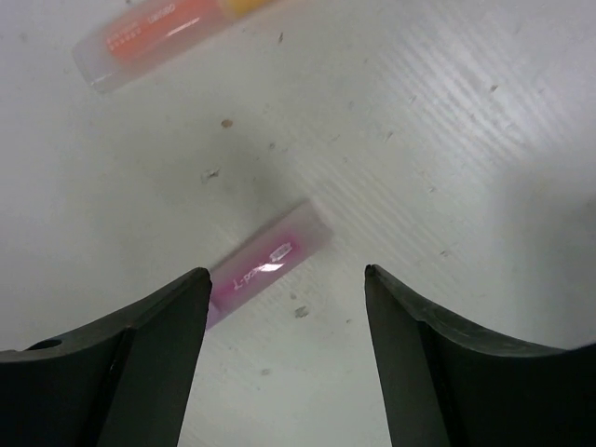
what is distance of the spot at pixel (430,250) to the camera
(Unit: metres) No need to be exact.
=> 0.19
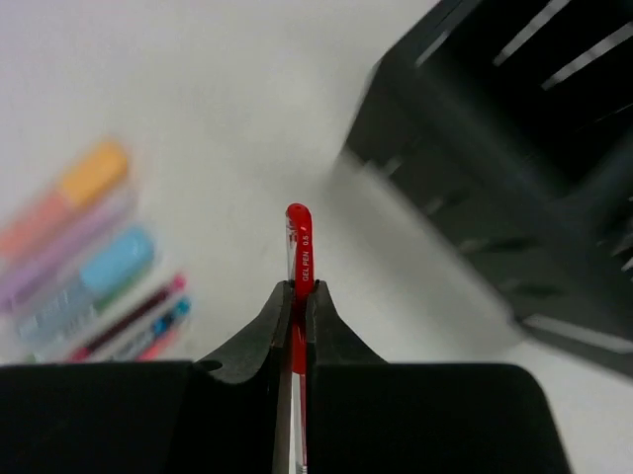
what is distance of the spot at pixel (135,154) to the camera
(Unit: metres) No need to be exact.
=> 0.26
